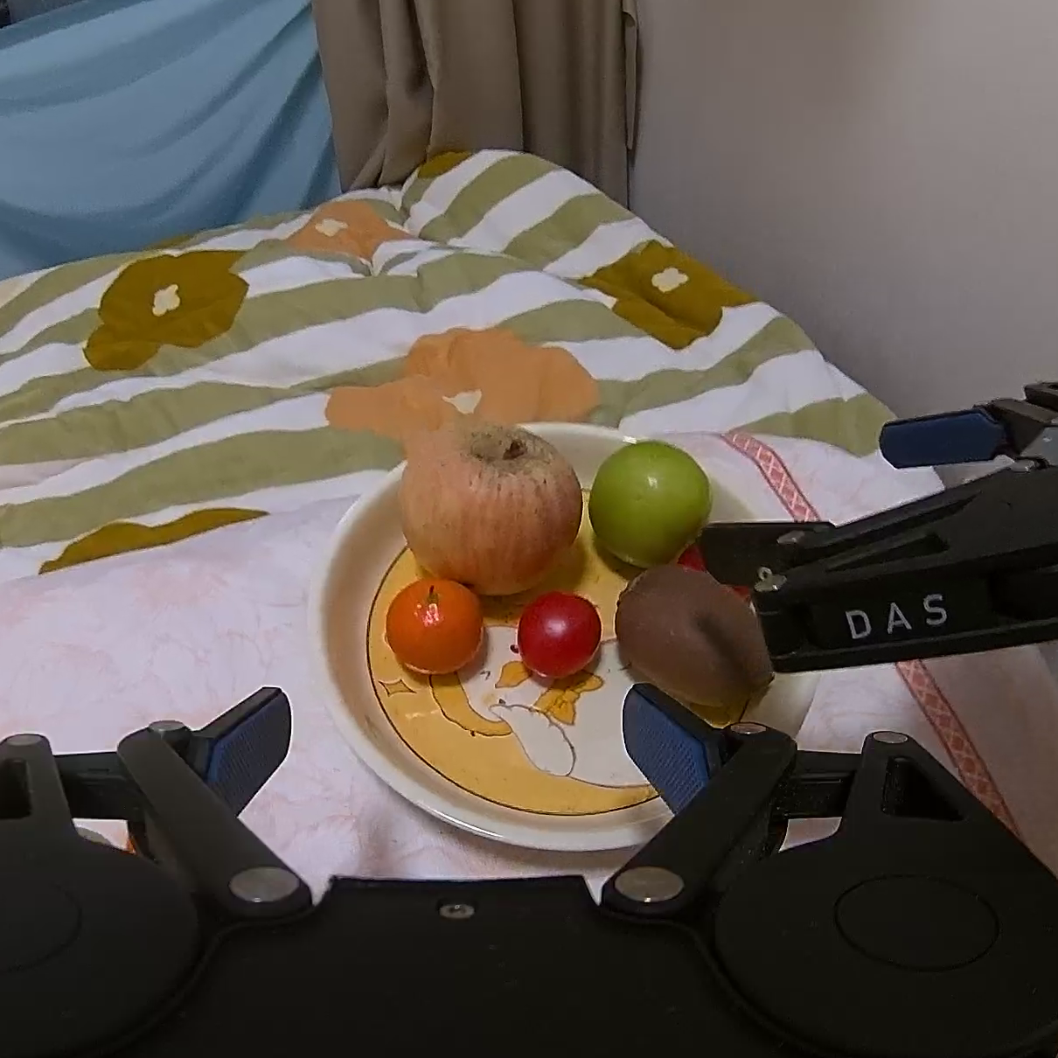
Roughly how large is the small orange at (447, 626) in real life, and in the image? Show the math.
Physical size ≈ 3.6 cm
Edge pixels: (386, 626), (483, 626)
Size in the image = 483 − 386 = 97 px
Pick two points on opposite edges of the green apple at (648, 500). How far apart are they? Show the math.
Physical size ≈ 5.2 cm
Edge pixels: (614, 554), (680, 450)
Size in the image = √((680 − 614)² + (554 − 450)²) = 123 px
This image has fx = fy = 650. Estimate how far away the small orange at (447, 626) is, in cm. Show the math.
Distance from the camera = focal length × physical size / size in the image = 650 × 3.6 / 97 = 24.1 cm
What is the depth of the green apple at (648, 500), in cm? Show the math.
Distance from the camera = focal length × physical size / size in the image = 650 × 5.2 / 123 = 27.5 cm
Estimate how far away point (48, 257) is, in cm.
111.7
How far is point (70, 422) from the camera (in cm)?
66.9
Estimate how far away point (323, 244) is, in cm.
92.7
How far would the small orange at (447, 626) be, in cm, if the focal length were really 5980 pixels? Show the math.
Distance from the camera = focal length × physical size / size in the image = 5980 × 3.6 / 97 = 221.9 cm
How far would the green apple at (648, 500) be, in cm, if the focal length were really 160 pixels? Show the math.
Distance from the camera = focal length × physical size / size in the image = 160 × 5.2 / 123 = 6.8 cm
